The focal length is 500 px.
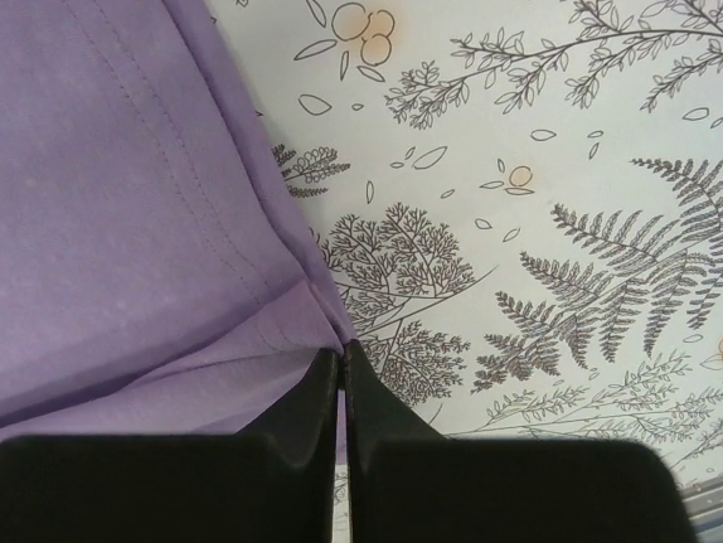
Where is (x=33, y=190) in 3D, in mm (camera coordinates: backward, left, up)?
(-135, 92, 23)

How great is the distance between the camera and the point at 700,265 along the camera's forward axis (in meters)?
0.20

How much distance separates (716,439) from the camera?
275mm

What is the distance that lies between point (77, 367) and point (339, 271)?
9.8 centimetres

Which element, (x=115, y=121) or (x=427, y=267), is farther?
(x=427, y=267)

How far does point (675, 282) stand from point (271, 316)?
0.528ft

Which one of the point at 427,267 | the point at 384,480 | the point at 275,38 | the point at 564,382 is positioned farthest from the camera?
the point at 564,382

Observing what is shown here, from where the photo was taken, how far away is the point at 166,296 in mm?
160

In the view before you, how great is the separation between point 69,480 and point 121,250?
131 mm

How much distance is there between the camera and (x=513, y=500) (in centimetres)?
3.1

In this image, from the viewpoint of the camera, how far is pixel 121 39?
0.394 ft

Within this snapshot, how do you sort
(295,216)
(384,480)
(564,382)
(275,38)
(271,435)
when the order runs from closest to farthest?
(384,480) < (271,435) < (275,38) < (295,216) < (564,382)

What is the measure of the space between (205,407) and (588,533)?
0.17 metres

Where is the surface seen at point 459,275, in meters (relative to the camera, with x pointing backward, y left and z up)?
(-0.179, -0.035, -0.001)

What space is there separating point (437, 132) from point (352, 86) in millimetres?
29

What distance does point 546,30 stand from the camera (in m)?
0.14

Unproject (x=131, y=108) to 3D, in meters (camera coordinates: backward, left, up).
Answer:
(-0.129, 0.060, 0.043)

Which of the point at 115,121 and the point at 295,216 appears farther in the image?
the point at 295,216

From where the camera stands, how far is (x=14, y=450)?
0.03 metres

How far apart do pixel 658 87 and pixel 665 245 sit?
63 mm

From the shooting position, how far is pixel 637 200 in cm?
17.5

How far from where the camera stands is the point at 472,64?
139 mm

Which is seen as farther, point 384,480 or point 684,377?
point 684,377
